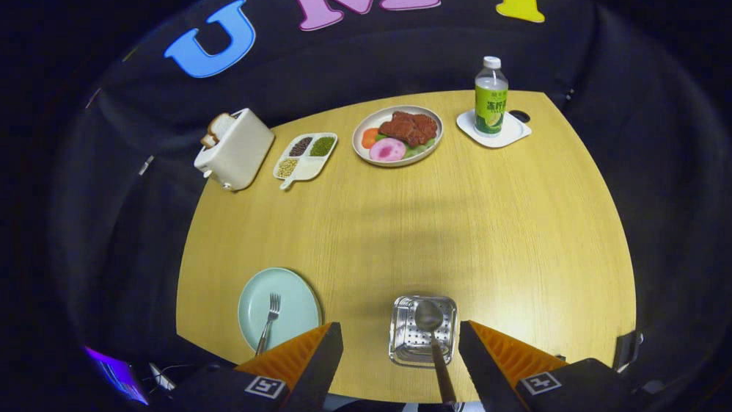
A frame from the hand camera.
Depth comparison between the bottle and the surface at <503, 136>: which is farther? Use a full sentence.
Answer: For the bottle versus the surface at <503, 136>, the deeper object is the surface at <503, 136>.
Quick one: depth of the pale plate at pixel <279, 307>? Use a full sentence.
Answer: Seen from the camera, the pale plate at pixel <279, 307> lies at a depth of 41 centimeters.
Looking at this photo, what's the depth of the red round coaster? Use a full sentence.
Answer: This image doesn't seem to have a red round coaster in it.
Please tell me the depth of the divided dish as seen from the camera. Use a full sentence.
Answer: From the look of it, the divided dish is 59 centimeters from the camera.
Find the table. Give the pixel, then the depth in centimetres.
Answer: <513, 218>, 35 centimeters
